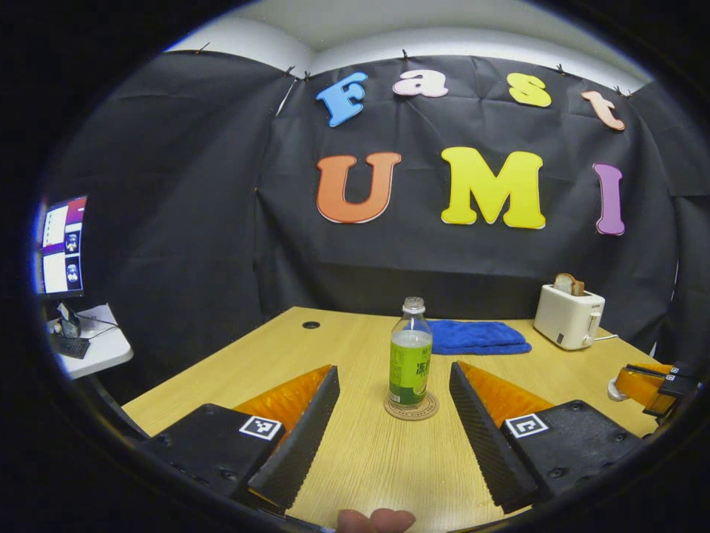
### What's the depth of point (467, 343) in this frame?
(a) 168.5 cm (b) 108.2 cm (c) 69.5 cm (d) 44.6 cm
(d) 44.6 cm

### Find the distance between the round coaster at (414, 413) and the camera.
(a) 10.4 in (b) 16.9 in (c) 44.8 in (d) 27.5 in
(a) 10.4 in

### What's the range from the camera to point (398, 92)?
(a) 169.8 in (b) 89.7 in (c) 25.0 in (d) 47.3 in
(c) 25.0 in

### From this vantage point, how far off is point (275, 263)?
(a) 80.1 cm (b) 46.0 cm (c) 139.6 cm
(a) 80.1 cm

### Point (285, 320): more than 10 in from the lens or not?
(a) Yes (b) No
(a) Yes

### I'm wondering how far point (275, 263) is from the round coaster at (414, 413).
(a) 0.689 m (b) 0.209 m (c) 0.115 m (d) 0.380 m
(a) 0.689 m

